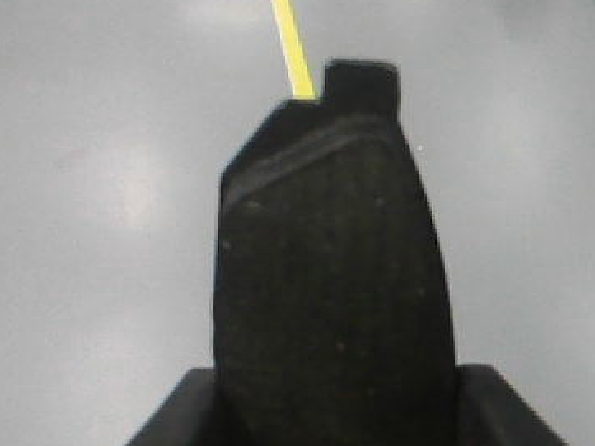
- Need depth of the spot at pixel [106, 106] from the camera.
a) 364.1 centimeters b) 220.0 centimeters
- b
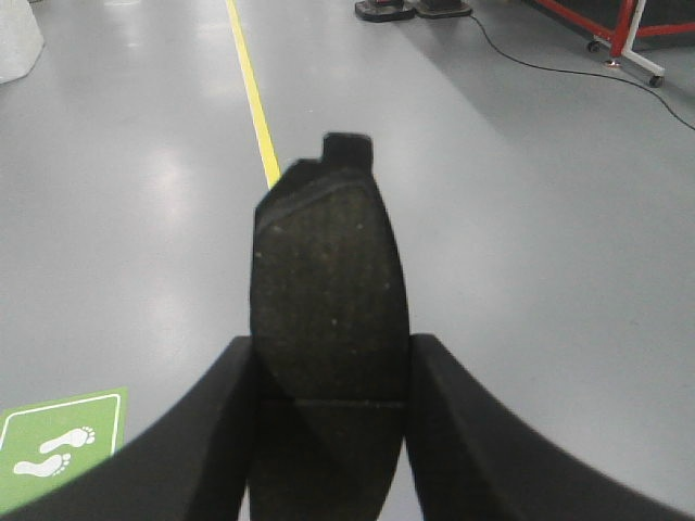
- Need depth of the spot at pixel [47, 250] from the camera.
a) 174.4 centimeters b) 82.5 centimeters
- a
